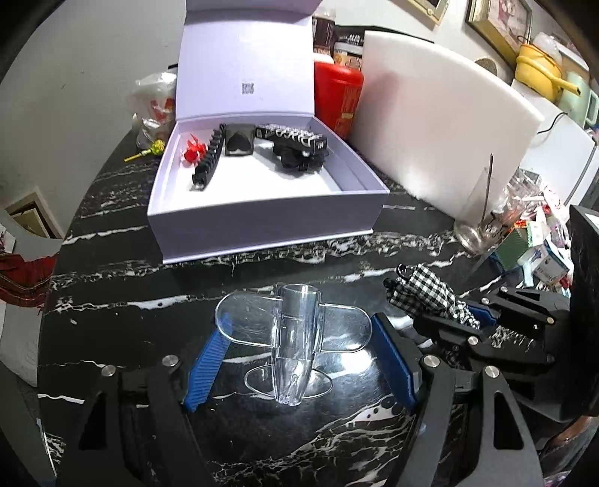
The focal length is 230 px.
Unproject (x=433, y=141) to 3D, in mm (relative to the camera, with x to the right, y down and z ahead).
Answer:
(202, -167, 271)

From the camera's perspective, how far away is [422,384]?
0.212 feet

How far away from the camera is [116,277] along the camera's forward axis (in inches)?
6.65

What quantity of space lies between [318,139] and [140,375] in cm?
28.1

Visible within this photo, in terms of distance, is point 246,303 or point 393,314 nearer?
point 246,303

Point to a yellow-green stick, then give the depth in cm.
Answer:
[145, 154], 29.2 cm

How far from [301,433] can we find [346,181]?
0.906ft

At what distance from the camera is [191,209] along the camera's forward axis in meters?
0.158

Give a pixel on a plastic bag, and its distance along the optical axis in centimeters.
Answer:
(152, 105), 25.1 centimeters

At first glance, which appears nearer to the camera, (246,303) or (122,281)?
(246,303)

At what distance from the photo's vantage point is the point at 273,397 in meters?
0.138

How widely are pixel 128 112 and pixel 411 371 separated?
678 millimetres

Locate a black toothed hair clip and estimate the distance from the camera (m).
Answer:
(207, 162), 0.251 m

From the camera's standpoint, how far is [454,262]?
0.255 meters

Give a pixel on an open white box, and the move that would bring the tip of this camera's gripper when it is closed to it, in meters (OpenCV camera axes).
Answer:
(261, 210), offset (-0.030, -0.070, 0.052)

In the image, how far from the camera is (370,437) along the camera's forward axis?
12.3cm

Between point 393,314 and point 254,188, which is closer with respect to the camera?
point 393,314

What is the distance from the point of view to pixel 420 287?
0.138m

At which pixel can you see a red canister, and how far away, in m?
(337, 101), 0.329 m

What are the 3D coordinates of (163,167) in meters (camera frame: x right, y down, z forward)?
(-0.139, -0.088, 0.195)

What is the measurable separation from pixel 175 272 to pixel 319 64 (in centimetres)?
38.7

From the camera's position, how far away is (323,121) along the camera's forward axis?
1.188 ft

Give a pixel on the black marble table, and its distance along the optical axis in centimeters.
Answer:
(149, 299), 16.5 centimeters
